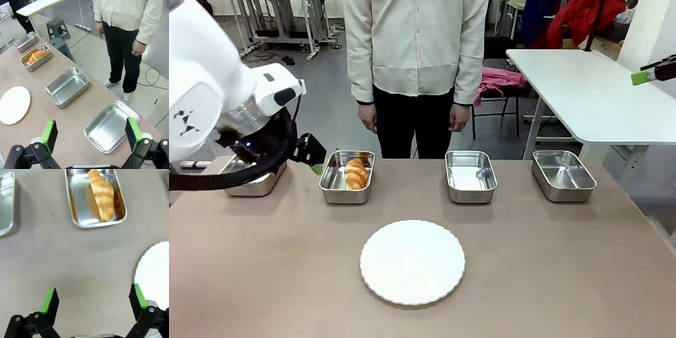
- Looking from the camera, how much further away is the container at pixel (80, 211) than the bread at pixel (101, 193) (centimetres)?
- Subtracting the depth of the bread at pixel (101, 193) from that of the container at pixel (80, 211) gives 6 centimeters.
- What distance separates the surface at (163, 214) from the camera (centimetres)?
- The surface at (163, 214) is at a depth of 34 centimeters.
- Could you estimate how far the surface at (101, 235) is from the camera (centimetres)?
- The z-distance from the camera to the surface at (101, 235) is 33 centimeters.
